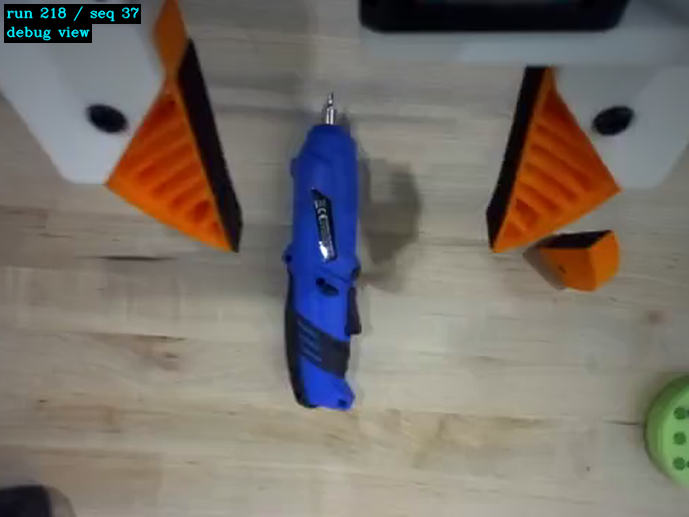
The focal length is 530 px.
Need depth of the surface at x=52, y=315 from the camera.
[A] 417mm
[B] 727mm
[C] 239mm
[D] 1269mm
A
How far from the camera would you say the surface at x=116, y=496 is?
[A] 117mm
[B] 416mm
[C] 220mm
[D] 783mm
B
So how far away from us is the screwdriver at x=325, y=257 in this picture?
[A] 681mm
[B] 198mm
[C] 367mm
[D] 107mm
C
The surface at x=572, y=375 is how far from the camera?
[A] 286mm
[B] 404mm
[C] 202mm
B
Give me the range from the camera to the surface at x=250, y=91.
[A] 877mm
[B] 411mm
B
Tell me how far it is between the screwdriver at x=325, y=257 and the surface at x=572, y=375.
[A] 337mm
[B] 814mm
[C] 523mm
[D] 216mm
D
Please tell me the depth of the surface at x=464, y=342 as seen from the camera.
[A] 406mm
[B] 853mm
A
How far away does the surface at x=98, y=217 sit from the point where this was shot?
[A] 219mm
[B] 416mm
B
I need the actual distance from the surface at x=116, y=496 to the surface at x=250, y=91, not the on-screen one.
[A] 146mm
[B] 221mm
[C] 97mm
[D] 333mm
D
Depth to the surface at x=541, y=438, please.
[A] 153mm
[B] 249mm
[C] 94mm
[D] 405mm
D
